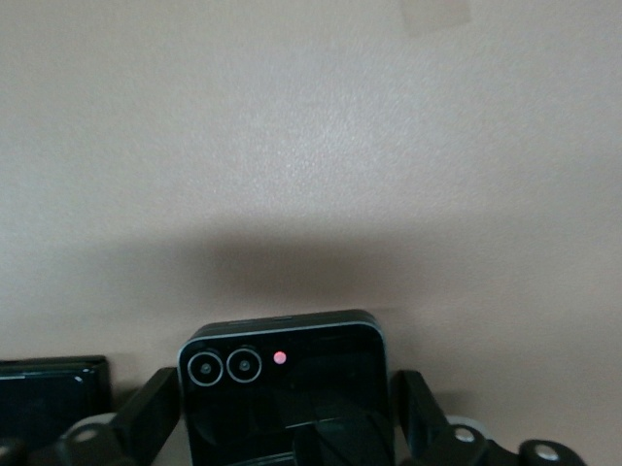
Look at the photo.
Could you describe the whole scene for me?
A glossy black device that looks like a phone sits between two dark gripper fingers at the bottom of the view. Another shiny black object is partly visible at the lower left. Behind them is a plain, pale beige surface with a soft shadow across it and a faint tan patch near the top.
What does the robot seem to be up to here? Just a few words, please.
Gripping or handling a dark phone-like device
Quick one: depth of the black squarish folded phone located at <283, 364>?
12.4 centimetres
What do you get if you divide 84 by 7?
84 divided by 7 is 12.
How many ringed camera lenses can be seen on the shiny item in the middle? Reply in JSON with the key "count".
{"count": 2}
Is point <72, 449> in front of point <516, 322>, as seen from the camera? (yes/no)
Yes
